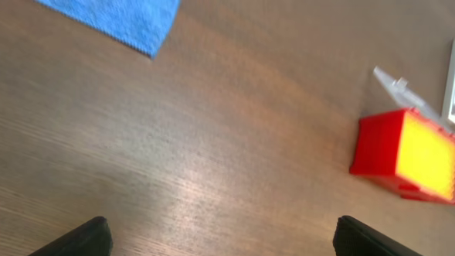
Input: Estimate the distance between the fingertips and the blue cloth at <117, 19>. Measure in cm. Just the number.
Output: 23.1
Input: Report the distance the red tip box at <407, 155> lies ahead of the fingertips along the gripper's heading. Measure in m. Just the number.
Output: 0.204
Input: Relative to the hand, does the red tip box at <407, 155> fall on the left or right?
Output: right
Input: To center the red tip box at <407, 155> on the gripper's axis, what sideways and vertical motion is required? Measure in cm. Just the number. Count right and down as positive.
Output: (21.9, 7.7)
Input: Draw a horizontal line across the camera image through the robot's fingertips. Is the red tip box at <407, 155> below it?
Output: no
